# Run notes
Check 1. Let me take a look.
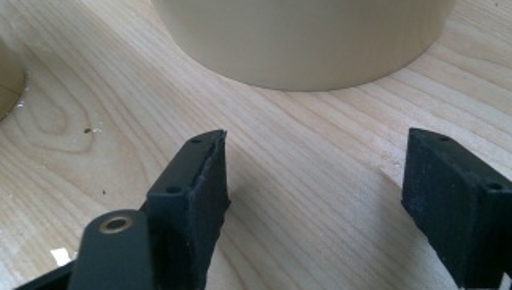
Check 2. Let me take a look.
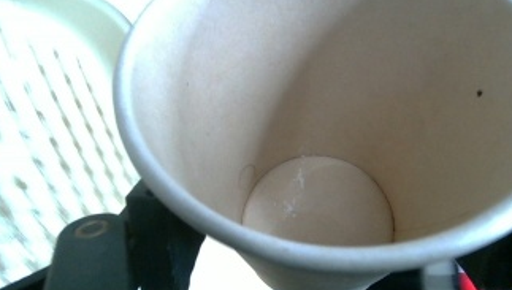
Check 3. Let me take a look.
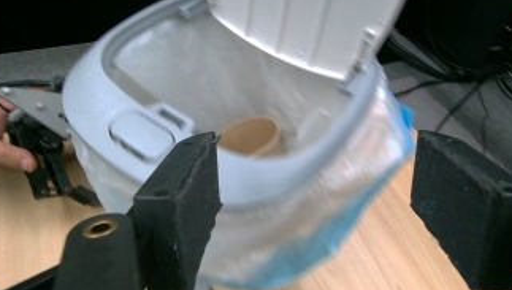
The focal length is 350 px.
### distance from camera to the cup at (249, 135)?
38.8 centimetres

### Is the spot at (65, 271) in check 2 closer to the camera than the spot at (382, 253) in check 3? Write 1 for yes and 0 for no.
1

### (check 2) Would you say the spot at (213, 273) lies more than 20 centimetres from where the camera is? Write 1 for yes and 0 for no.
1

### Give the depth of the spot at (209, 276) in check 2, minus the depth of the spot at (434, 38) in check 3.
-123.3 centimetres

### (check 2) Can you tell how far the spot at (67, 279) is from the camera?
5.7 centimetres

